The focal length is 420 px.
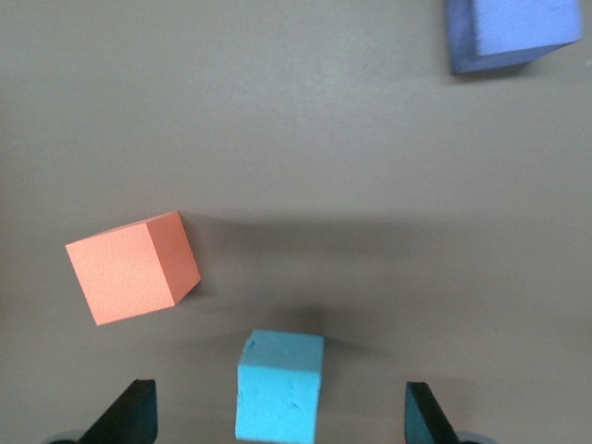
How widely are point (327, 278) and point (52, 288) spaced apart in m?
0.232

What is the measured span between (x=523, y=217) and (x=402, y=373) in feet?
0.530

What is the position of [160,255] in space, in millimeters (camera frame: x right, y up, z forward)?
(-92, -23, 288)

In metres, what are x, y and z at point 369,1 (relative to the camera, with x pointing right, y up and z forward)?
(0.053, 0.157, 0.302)

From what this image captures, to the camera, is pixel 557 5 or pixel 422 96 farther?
pixel 422 96

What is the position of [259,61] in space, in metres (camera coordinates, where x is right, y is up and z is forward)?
(-0.027, 0.118, 0.314)

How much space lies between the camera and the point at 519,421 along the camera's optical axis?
351 mm

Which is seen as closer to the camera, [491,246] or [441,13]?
[441,13]

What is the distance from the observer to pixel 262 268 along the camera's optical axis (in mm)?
343

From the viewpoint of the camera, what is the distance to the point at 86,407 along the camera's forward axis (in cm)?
37.8

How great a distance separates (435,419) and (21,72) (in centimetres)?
36.9

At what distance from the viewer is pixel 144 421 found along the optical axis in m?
0.139

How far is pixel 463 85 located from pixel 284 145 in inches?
5.46

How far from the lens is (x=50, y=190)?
1.130ft

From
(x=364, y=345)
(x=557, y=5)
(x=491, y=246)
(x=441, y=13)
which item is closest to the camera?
(x=557, y=5)

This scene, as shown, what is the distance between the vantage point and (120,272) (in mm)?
286

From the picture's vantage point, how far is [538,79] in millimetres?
302

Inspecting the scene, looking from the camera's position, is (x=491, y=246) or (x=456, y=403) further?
(x=456, y=403)

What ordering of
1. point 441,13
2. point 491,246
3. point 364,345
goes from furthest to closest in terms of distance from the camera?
1. point 364,345
2. point 491,246
3. point 441,13

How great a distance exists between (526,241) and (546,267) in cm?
2.8

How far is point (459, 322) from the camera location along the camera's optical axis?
33.9 cm

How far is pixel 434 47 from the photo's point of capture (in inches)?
11.95

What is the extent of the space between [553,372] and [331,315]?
19.3cm
